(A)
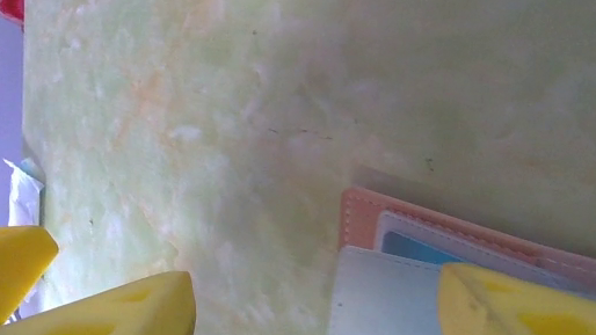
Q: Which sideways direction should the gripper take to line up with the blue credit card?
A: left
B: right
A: B
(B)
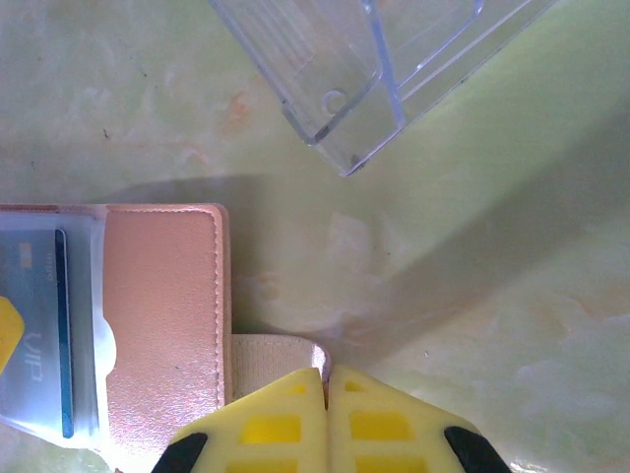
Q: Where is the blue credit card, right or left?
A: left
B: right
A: A
